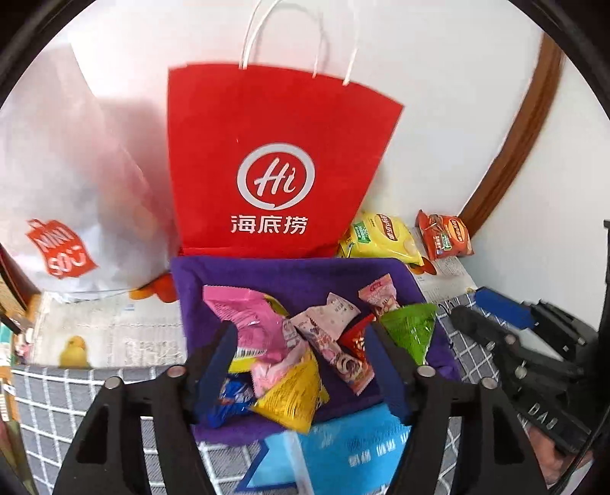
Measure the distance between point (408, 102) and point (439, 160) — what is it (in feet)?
0.55

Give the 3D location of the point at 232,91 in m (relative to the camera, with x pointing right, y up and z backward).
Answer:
(-0.059, 0.149, -0.155)

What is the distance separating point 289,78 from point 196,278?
24.4 cm

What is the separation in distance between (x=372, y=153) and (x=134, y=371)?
1.198 ft

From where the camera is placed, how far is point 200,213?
0.817ft

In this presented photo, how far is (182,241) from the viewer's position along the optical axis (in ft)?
0.89

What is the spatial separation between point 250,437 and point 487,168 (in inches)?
28.92

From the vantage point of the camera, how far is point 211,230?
272 millimetres

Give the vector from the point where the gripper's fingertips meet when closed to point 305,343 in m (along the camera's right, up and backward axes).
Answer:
(0.005, -0.049, -0.110)

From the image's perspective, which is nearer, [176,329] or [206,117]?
[206,117]

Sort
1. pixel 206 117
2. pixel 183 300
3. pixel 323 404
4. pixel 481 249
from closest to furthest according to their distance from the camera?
1. pixel 206 117
2. pixel 323 404
3. pixel 183 300
4. pixel 481 249

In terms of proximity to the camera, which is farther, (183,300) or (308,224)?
(308,224)

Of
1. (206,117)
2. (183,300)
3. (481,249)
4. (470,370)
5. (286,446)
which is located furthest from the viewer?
(481,249)

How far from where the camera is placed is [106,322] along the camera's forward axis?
0.743 ft

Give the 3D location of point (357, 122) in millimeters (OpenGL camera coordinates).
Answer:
(58, 145, -201)

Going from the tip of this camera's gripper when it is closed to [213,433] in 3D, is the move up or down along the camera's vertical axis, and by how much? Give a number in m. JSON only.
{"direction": "down", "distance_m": 0.116}

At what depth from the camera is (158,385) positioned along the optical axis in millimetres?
62

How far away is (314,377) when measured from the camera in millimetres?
204

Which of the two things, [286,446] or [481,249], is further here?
[481,249]

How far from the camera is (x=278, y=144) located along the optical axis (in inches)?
8.22

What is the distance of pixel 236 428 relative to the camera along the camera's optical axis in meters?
0.17

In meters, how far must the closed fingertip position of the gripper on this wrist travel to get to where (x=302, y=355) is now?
0.11

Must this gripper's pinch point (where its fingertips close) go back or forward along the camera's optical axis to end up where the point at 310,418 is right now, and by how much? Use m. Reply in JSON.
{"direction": "forward", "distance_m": 0.033}

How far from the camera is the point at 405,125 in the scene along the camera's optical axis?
1.050 feet

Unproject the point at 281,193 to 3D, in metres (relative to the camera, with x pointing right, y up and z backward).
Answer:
(-0.022, 0.080, -0.257)

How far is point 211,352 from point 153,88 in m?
0.30

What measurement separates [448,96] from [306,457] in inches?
21.53
